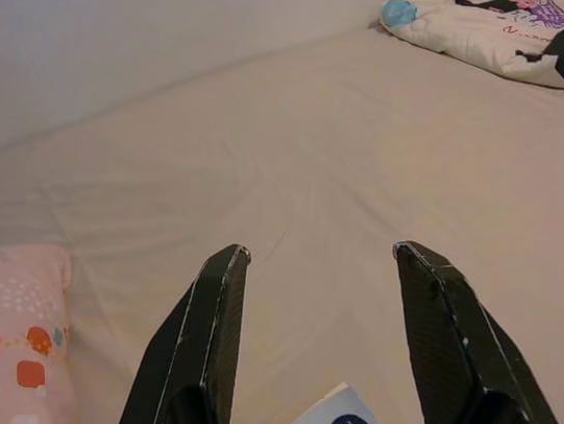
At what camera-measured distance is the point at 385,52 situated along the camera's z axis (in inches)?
36.37

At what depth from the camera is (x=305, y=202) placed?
59.3 centimetres

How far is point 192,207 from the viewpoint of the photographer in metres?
0.611

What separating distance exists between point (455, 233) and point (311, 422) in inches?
12.01

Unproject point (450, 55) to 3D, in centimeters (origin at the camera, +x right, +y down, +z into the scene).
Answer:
(36.0, -33.3, 90.0)

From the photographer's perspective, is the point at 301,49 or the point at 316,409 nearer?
the point at 316,409

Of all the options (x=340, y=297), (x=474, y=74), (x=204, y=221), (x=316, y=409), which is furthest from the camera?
(x=474, y=74)

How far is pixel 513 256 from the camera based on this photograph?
0.499 m

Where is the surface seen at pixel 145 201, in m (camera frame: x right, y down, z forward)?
(-0.202, -0.016, 0.635)

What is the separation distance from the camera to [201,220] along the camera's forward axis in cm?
58.8

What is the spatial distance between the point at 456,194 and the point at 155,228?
416 millimetres

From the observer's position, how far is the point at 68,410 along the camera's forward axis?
38.0cm

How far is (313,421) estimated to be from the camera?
0.343 metres

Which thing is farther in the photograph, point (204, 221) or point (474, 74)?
point (474, 74)

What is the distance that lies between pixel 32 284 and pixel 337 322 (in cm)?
33.1

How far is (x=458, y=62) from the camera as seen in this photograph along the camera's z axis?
2.902 ft

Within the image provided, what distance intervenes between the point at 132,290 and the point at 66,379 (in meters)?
0.135

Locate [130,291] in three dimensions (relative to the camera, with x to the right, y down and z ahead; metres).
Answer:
(-0.185, 0.098, 0.525)

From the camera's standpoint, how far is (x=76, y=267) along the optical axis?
561 millimetres

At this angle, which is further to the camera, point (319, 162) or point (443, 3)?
point (443, 3)

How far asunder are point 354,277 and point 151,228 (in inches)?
11.29

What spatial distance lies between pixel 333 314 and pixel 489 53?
67.3 centimetres

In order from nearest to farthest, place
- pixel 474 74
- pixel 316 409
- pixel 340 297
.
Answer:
pixel 316 409 < pixel 340 297 < pixel 474 74
